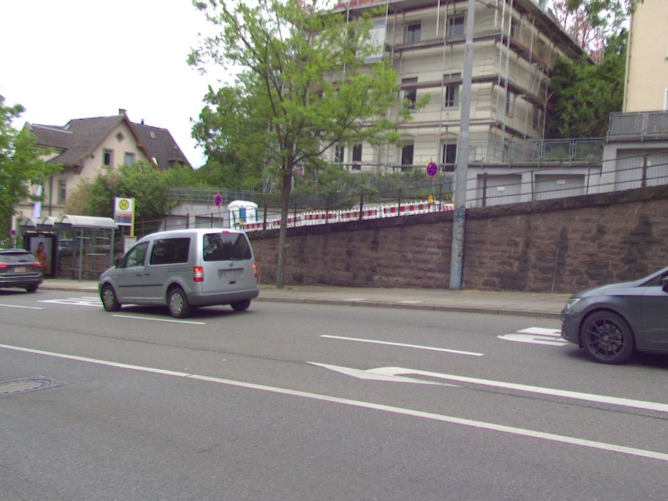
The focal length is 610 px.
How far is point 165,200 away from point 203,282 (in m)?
29.5

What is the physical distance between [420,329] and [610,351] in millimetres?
3934

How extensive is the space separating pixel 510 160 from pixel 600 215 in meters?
14.1

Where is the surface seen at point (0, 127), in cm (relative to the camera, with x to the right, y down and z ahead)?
(-1641, -595, 3242)

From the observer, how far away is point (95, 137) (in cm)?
5806

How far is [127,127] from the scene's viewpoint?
58.4m

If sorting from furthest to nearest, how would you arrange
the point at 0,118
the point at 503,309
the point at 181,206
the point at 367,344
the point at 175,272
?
the point at 181,206 → the point at 0,118 → the point at 175,272 → the point at 503,309 → the point at 367,344

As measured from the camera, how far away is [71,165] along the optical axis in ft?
180

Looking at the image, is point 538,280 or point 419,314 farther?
point 538,280

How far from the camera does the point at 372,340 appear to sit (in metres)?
9.59

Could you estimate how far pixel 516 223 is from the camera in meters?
16.3

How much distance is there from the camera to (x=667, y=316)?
6.30 meters

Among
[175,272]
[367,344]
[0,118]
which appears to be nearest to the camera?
[367,344]

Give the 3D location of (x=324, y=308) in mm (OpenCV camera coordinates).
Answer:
(-185, 1344, 14468)

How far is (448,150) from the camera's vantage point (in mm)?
35774

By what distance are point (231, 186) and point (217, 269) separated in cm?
3361

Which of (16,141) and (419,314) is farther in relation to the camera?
(16,141)

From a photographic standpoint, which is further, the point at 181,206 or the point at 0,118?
the point at 181,206

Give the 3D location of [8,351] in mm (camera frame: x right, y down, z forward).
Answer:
(-4848, 1487, 9792)

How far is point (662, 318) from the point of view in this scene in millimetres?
6298

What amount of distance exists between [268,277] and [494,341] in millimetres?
5807

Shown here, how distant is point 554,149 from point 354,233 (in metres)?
19.1

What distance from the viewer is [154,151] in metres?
63.1
